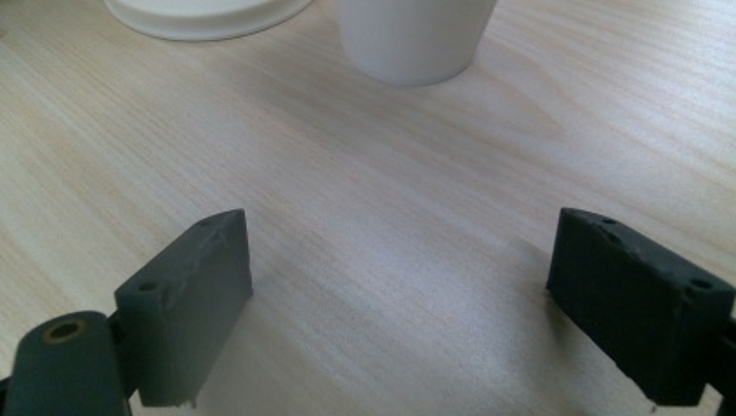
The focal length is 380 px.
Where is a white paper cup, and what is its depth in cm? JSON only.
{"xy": [410, 39], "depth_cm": 12.3}
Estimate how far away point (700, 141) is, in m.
0.127
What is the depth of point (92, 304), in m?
0.101
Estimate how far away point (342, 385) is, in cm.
9.1
